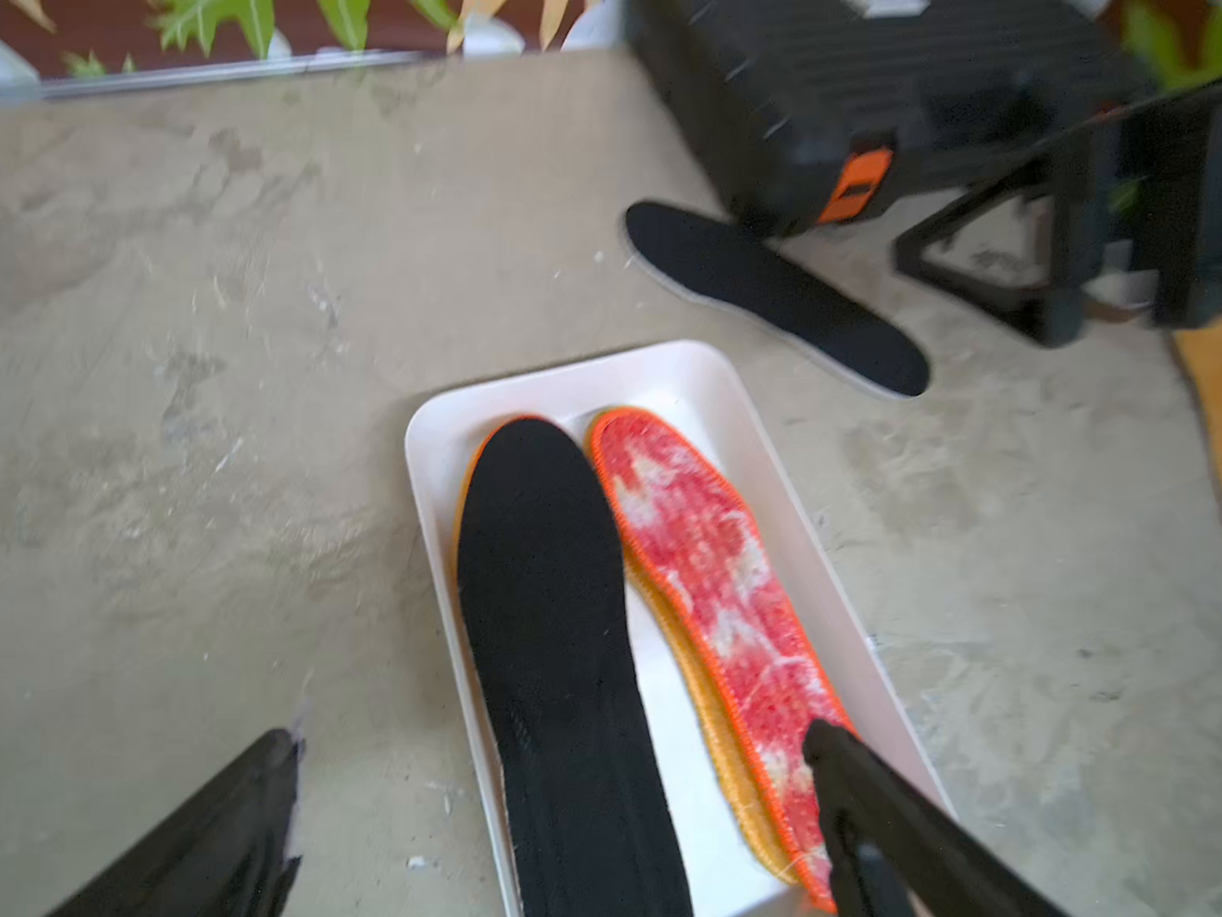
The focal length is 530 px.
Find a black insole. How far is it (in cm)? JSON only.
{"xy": [601, 874], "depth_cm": 21.0}
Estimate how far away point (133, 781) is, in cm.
22.3
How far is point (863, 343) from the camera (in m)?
0.37
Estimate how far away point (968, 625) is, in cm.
30.2
